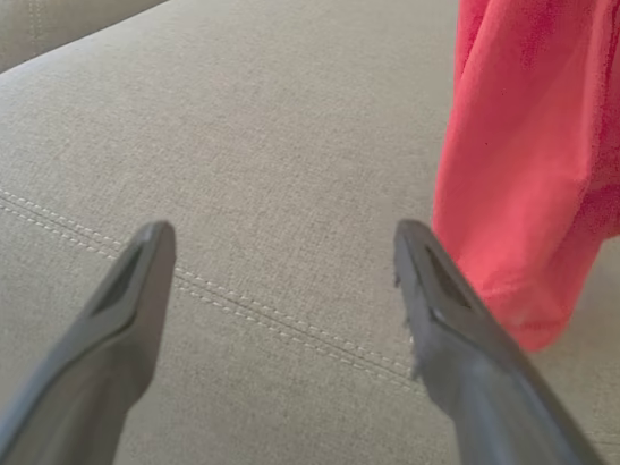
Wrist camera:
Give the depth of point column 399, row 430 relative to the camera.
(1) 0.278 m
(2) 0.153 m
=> 1
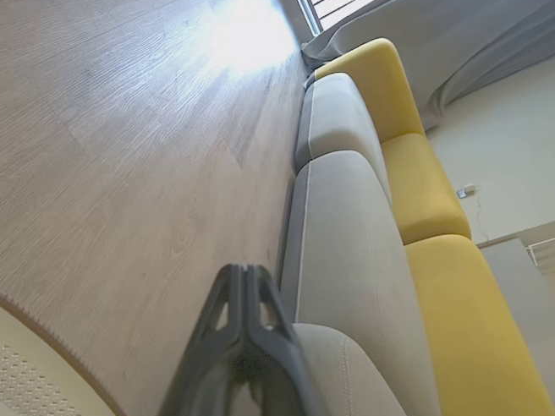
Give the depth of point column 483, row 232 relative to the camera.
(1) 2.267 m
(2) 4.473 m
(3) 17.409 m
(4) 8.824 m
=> 1
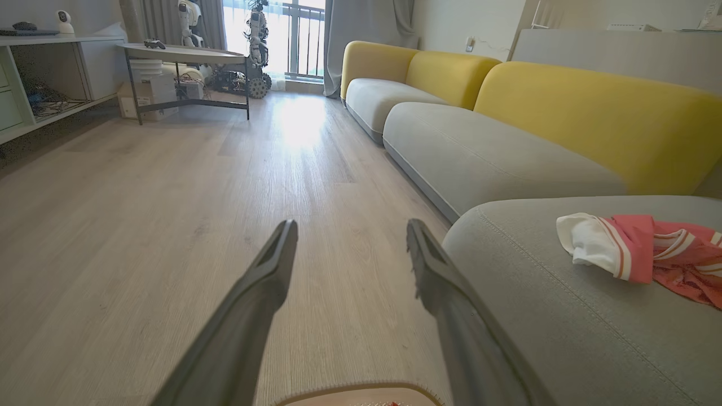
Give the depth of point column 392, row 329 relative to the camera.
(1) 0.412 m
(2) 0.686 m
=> 2
